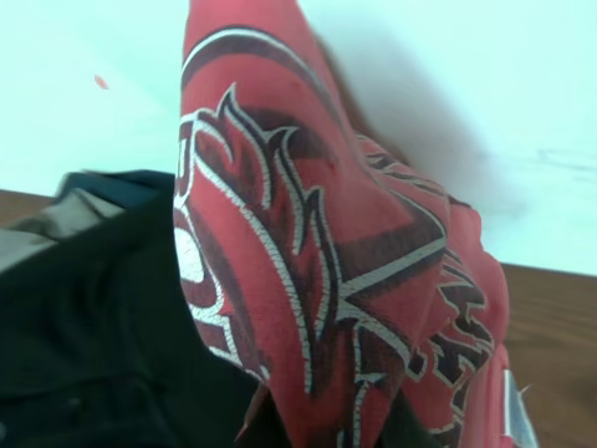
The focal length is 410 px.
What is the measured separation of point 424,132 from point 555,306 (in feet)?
0.727

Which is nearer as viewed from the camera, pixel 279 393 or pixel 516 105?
pixel 279 393

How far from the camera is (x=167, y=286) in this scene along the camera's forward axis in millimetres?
230

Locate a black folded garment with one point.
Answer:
[72, 336]

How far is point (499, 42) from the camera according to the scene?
192 mm

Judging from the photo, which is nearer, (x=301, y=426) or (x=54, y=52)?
(x=301, y=426)

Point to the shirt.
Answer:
(307, 249)

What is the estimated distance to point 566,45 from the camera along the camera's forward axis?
18.4 centimetres

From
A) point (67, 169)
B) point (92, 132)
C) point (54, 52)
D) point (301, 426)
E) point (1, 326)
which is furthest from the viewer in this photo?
point (67, 169)

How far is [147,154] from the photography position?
1.117 feet

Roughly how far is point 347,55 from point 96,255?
0.599ft

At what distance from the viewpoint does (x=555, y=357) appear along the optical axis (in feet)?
1.060

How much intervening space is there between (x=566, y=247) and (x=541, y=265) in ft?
0.133

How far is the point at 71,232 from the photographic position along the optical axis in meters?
0.300

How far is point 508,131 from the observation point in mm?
237

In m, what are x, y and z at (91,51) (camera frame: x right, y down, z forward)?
(-0.126, -0.106, 0.259)

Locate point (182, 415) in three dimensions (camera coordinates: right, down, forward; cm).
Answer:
(-6.1, 10.1, 21.9)

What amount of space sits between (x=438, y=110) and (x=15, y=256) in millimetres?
277

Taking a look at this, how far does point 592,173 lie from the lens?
0.814 ft
